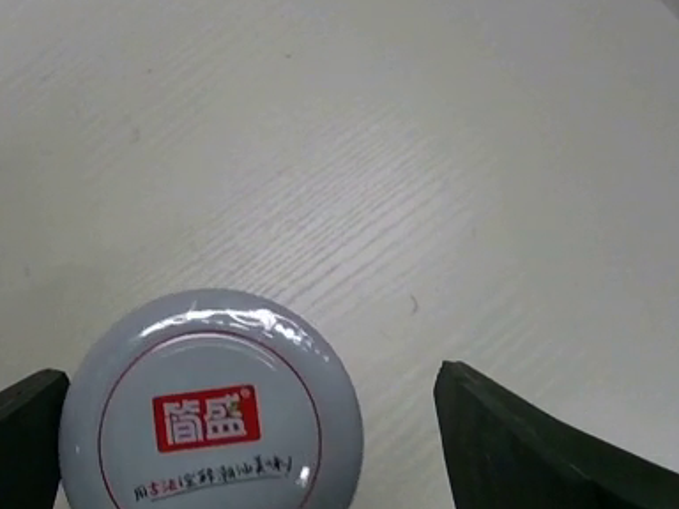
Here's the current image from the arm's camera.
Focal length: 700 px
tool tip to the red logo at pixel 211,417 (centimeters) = 1.7
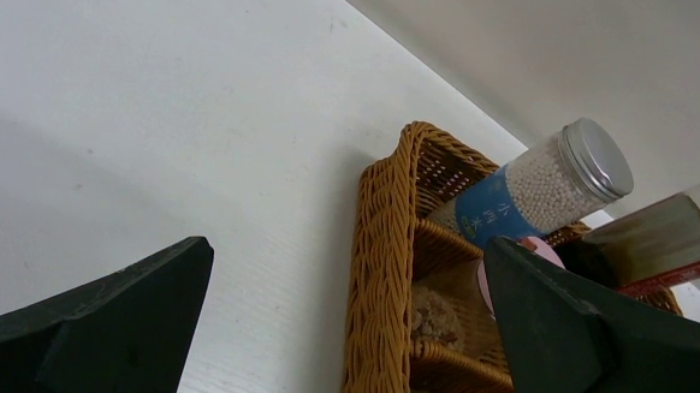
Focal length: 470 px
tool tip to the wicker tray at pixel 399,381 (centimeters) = 11.8
